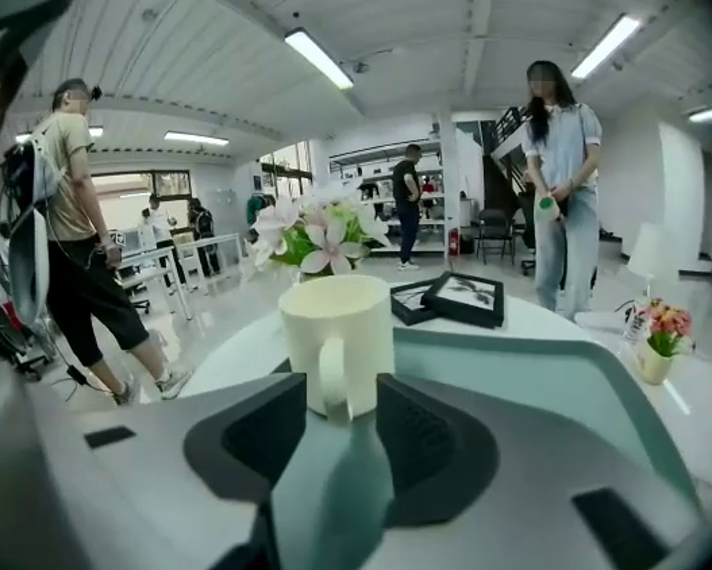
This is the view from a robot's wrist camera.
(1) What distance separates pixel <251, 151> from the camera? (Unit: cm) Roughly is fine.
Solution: Estimated at 422 centimetres.
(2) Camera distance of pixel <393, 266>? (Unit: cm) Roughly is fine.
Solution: Somewhere near 313 centimetres.
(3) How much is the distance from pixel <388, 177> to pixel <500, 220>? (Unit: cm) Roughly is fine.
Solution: That's roughly 202 centimetres.
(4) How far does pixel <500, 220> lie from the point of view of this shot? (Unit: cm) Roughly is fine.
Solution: Pixel <500, 220> sits about 294 centimetres away.
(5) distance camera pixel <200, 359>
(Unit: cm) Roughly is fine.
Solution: The camera is 130 centimetres from pixel <200, 359>.
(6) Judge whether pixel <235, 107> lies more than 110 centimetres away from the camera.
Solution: yes
